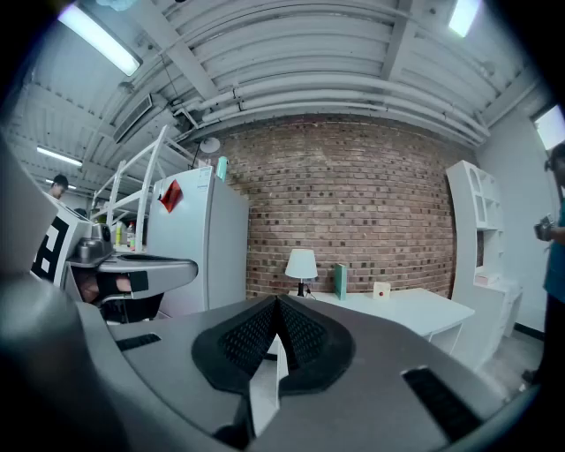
How far is the point at (292, 227) from where the picture was taken?
A: 41.3 inches
B: 69.8 inches
C: 117.9 inches
-> A: 41.3 inches
How far back from the lens is the point at (378, 269)?
A: 35.9 inches
B: 18.8 inches
-> A: 35.9 inches
Given 90 inches, is the point at (403, 184) nearer the camera than that?
A: No
B: Yes
-> B: Yes
Estimate the distance that separates the point at (378, 269) and the point at (238, 279).
A: 42.4 inches
B: 127.8 inches
C: 61.2 inches
D: 88.4 inches
-> A: 42.4 inches
How far away does the point at (289, 107) sit from the point where this was shot?
A: 39.0 inches
B: 126.4 inches
C: 70.2 inches
-> A: 39.0 inches
Depth estimate for the point at (238, 279), please.
A: 55.1 inches
B: 34.8 inches
-> B: 34.8 inches
What's nearer the camera in this picture, the point at (255, 152) or the point at (316, 319)?
A: the point at (255, 152)
B: the point at (316, 319)
-> B: the point at (316, 319)
